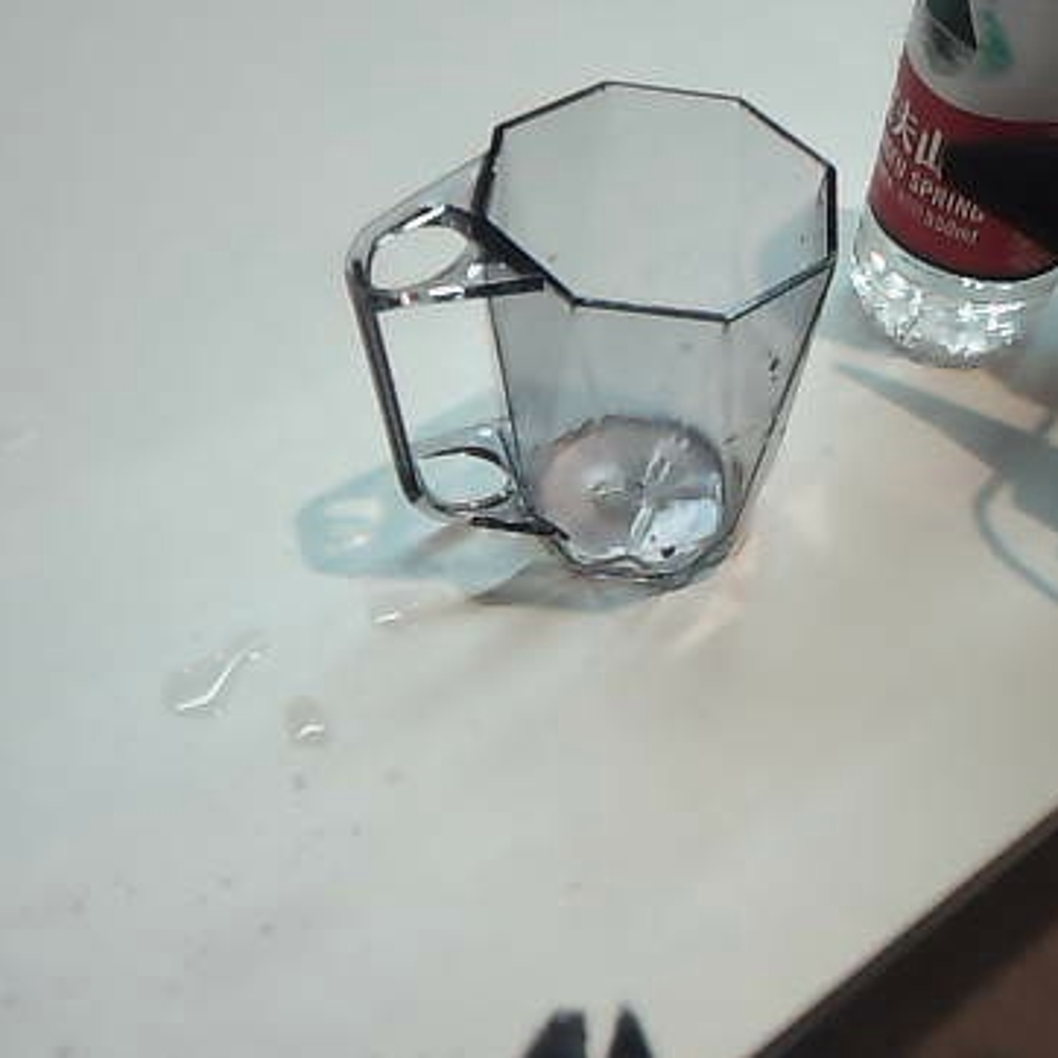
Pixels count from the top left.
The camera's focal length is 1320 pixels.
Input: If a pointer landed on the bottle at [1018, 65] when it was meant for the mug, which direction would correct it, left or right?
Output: left
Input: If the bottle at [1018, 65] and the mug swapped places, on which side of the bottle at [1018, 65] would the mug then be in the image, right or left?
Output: right
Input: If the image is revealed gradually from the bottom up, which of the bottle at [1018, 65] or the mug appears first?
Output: the mug
